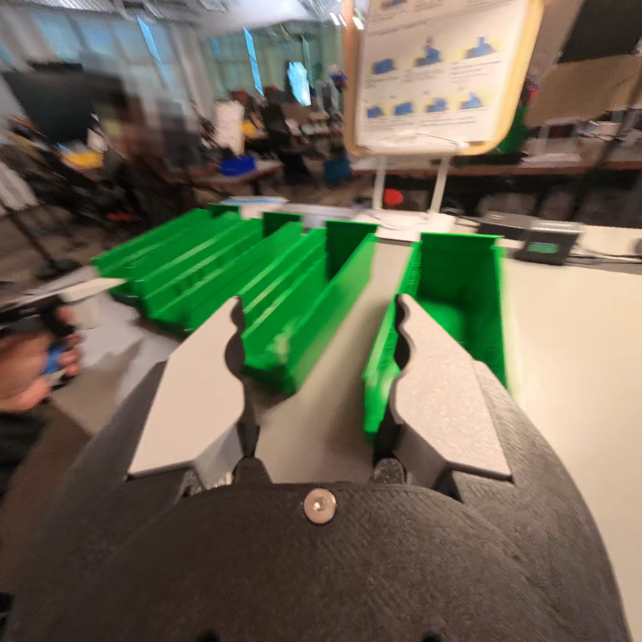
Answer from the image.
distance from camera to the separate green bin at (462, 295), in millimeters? approximately 419 millimeters
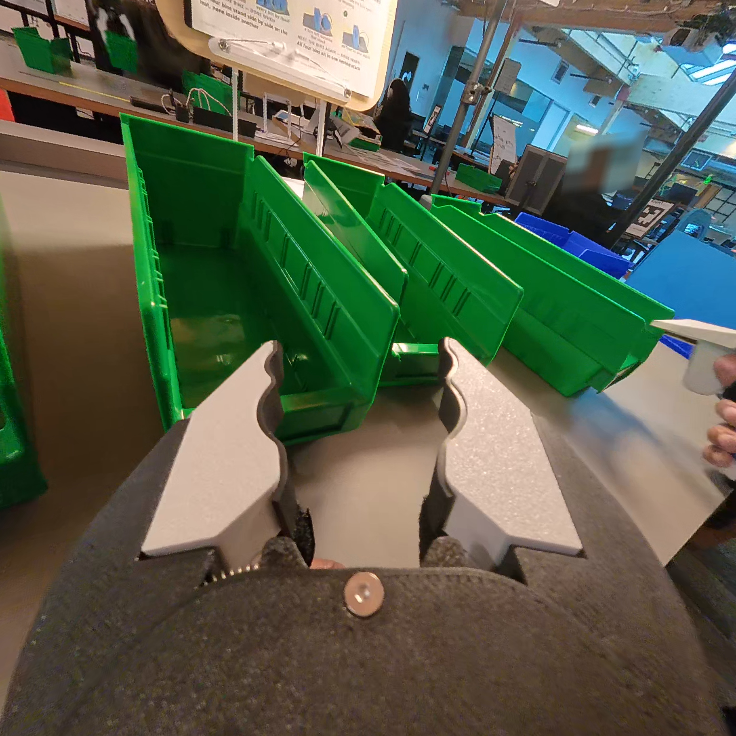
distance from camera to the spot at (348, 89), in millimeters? approximately 545 millimeters
